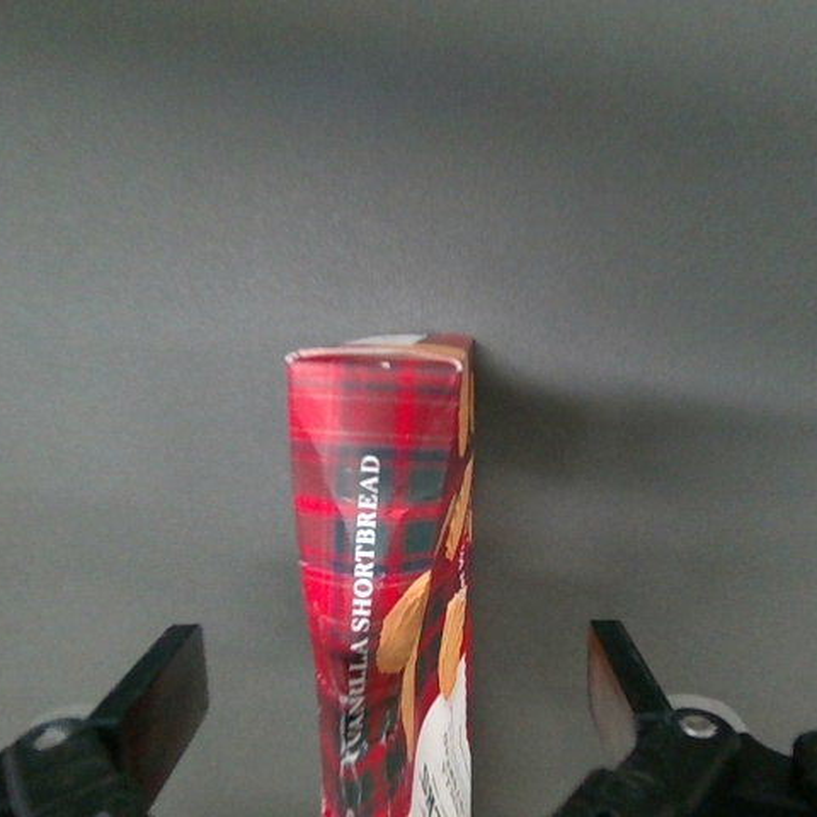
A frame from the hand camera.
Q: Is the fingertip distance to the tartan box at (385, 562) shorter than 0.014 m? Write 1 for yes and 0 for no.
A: 0
